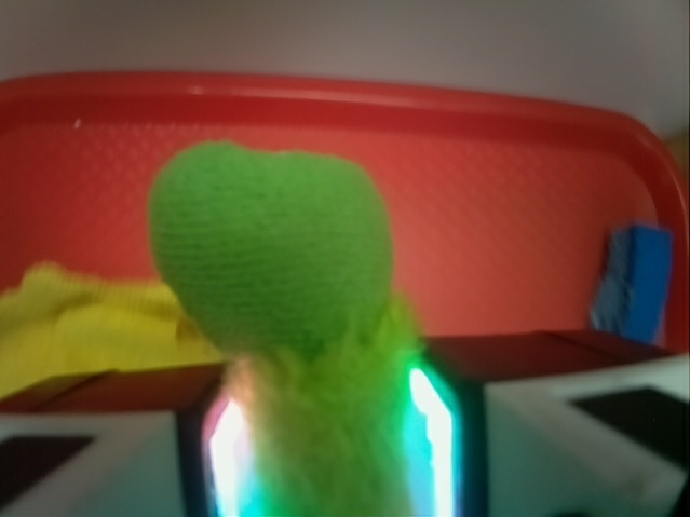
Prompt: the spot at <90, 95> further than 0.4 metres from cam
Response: No

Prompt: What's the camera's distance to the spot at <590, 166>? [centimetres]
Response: From the viewpoint of this photo, the spot at <590, 166> is 20.1 centimetres away.

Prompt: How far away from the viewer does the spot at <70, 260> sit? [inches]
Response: The spot at <70, 260> appears at a camera distance of 6.2 inches.

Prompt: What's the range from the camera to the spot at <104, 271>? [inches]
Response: Seen from the camera, the spot at <104, 271> lies at a depth of 6.3 inches.

